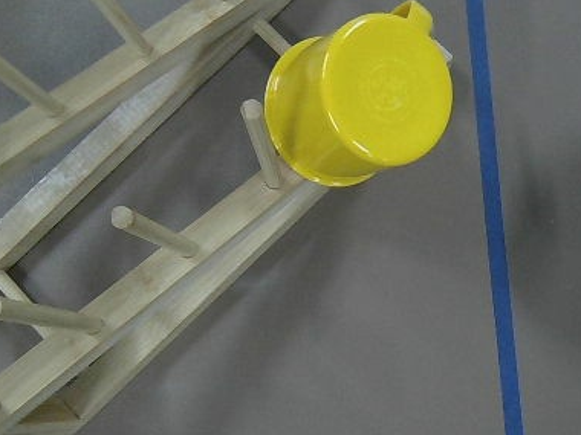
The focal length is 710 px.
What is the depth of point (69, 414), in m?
0.397
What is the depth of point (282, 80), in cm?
35.3
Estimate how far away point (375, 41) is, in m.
0.311
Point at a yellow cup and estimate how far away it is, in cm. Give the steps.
Pixel: (357, 103)
Endpoints: (334, 34), (386, 168)
Span in the image = √((386 − 334)² + (168 − 34)²) = 144 px
True span ≈ 6.1 cm
Depth = focal length × true span / span in the image = 710 × 6.1 / 144 = 30.1 cm
